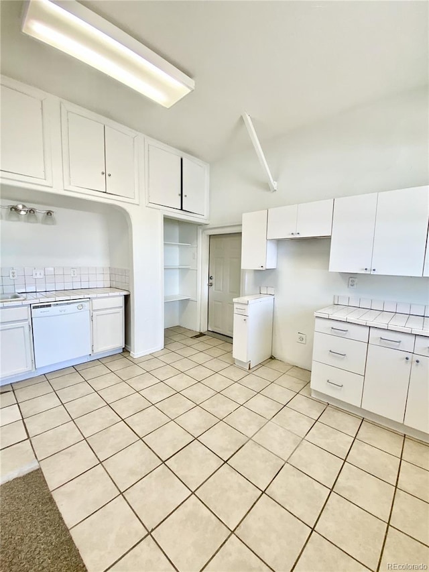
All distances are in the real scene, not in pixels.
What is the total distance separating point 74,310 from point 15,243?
3.73ft

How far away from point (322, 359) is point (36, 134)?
3.56 meters

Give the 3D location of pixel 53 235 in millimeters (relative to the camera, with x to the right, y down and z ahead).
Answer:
(-2231, -708, 3223)

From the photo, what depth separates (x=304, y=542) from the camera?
3.89 ft

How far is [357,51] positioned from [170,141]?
2.20 meters

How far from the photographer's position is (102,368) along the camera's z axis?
9.71ft

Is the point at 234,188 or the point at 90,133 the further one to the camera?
the point at 234,188

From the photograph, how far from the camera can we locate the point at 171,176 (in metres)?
3.38

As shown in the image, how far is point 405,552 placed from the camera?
1.16 m

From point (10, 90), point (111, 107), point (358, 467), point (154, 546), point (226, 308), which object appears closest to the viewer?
point (154, 546)

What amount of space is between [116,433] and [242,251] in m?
2.41

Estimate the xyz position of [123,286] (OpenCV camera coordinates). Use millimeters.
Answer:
(-1392, 0, 3527)

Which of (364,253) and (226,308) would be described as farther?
(226,308)

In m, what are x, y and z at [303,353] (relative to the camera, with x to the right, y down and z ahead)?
(1.17, 0.89, 3.04)

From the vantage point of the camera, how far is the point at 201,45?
174 cm

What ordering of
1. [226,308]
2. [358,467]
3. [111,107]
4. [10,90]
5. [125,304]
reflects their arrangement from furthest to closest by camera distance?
[226,308]
[125,304]
[111,107]
[10,90]
[358,467]

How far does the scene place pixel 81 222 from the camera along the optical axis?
3465 mm

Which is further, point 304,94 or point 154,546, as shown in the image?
point 304,94

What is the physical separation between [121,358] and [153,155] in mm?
2830

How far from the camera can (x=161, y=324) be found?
11.5 ft

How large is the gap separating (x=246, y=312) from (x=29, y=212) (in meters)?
3.01

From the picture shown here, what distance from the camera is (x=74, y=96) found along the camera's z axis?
232cm

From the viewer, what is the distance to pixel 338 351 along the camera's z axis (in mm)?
2221
